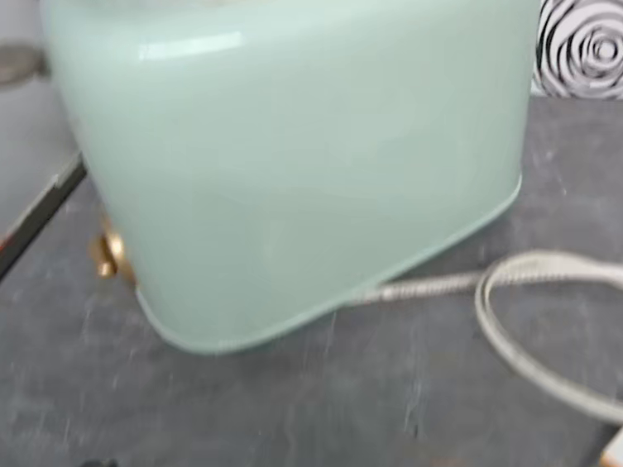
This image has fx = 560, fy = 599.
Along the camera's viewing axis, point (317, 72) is 8.1 inches out.
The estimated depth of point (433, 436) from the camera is 10.0 inches.
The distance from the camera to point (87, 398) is 11.5 inches.
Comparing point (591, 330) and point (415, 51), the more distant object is point (591, 330).
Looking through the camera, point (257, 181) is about 8.8 inches away.
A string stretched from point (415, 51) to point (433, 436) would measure 6.2 inches.
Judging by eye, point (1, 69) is 8.5 inches from the camera.
